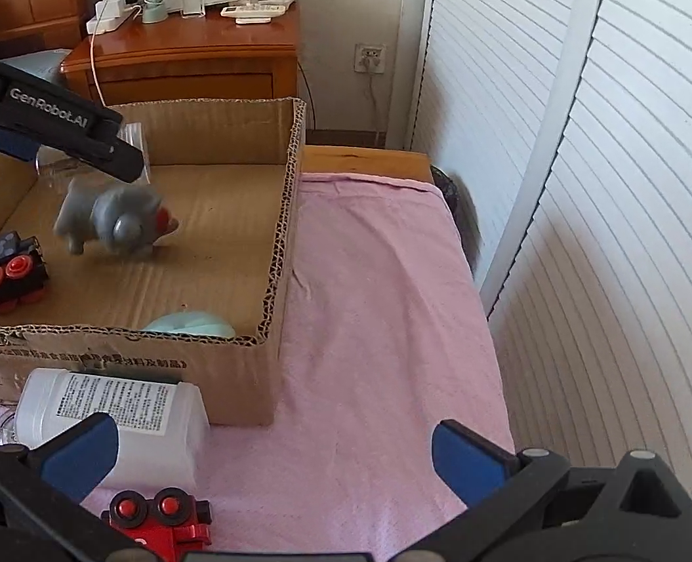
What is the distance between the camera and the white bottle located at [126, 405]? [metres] 0.189 m.
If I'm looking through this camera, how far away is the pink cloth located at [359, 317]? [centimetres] 31.4 cm.
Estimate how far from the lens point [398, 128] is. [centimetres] 141.0 cm.
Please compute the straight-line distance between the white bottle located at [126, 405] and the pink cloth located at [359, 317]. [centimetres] 16.4 cm.
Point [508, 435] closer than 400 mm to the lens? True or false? True.
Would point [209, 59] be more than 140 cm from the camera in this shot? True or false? False.
